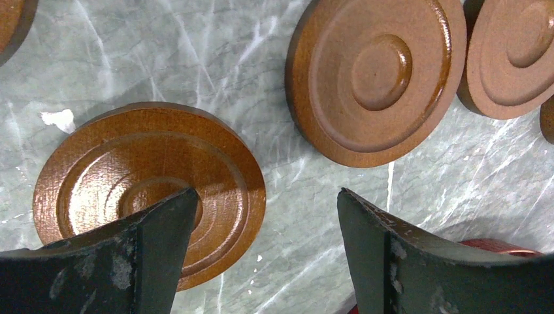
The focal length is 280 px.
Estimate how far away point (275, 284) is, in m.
0.205
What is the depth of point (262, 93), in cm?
14.7
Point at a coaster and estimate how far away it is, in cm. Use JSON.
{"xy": [155, 148], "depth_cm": 13.2}
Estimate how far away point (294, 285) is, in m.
0.212
